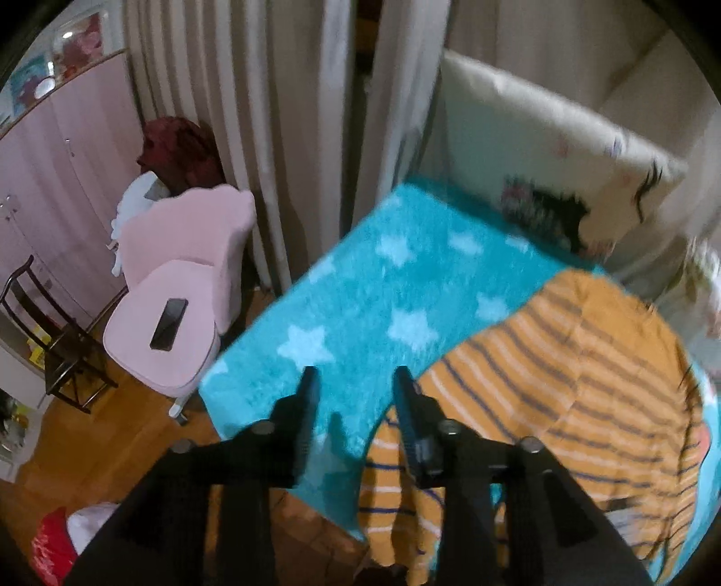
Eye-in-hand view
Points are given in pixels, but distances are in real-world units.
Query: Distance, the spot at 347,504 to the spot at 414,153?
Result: 50.3 centimeters
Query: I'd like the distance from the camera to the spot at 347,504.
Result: 19.4 centimeters
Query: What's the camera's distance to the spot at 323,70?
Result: 34.9 centimeters
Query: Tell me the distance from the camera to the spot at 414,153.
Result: 42.6 centimeters
